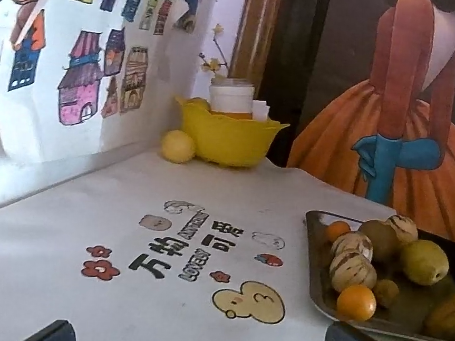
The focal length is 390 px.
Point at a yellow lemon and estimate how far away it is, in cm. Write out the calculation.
Pixel: (178, 147)
Opposite edges: (160, 146), (194, 146)
Apparent span = 194 - 160 = 34 px
Actual span ≈ 5.8 cm
Depth = focal length × actual span / apparent span = 390 × 5.8 / 34 = 66.5 cm
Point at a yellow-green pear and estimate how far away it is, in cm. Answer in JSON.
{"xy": [425, 262], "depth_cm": 39.7}
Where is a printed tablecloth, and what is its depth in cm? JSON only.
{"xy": [186, 254], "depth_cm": 37.0}
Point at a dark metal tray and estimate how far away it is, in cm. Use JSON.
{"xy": [318, 302], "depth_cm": 31.7}
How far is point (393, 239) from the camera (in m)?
0.45
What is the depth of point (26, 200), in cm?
38.7
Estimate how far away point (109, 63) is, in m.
0.45
